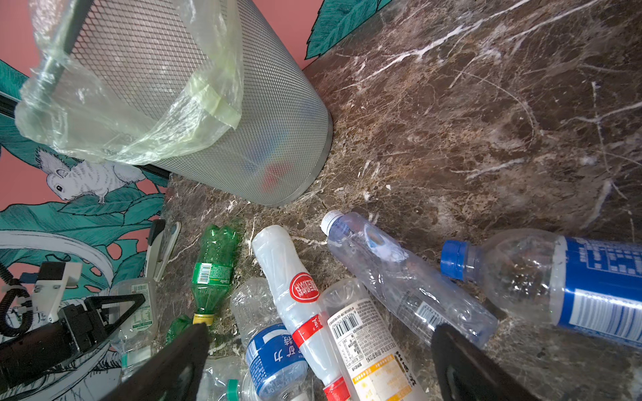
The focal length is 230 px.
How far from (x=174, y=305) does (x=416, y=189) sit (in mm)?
561

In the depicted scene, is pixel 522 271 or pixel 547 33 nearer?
pixel 522 271

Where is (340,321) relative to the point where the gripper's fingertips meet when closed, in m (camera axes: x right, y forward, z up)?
(0.022, 0.118, -0.050)

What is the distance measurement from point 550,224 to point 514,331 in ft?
0.29

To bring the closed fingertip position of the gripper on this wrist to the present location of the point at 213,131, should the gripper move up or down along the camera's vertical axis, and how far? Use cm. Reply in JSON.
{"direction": "up", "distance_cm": 12.3}

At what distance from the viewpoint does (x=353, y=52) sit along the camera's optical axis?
1.336 ft

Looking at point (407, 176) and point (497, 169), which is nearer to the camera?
point (497, 169)

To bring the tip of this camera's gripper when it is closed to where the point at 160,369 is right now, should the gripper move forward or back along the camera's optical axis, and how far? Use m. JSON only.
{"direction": "back", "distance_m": 0.027}

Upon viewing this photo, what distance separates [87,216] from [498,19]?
0.98 meters

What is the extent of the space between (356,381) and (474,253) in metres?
0.14

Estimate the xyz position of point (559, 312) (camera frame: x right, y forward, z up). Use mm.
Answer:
(150, 139, -60)

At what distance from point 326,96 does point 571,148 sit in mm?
336

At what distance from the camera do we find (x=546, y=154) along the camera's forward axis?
0.20 meters

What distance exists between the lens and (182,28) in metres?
0.17

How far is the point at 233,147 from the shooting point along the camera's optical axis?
0.857 ft

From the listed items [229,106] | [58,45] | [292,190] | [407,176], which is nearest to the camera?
[58,45]

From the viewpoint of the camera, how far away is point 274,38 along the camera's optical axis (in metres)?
0.27

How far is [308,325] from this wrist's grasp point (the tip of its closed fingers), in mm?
168

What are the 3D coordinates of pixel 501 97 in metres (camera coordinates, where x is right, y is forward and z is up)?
(0.197, 0.242, 0.112)

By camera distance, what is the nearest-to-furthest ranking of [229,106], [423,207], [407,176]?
[229,106] → [423,207] → [407,176]

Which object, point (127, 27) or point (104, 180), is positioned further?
point (104, 180)

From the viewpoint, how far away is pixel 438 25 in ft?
1.04

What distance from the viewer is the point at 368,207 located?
11.68 inches

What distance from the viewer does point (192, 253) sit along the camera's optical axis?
1.770 ft

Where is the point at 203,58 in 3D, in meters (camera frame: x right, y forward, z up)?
(-0.098, 0.192, 0.120)

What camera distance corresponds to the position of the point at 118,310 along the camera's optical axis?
1.294 ft

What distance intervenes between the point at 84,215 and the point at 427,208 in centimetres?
87.5
